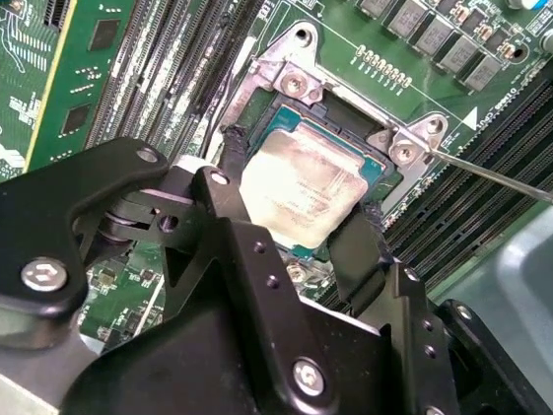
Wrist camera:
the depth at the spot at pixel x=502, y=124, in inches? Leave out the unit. 5.3
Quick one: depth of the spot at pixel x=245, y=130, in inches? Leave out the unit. 5.6
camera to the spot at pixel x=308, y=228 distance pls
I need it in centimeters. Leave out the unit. 15.6
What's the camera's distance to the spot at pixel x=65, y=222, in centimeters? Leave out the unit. 7.0
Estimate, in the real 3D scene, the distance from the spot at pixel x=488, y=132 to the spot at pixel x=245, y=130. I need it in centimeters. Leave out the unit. 8.7
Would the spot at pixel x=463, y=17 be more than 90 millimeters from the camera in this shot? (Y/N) Y
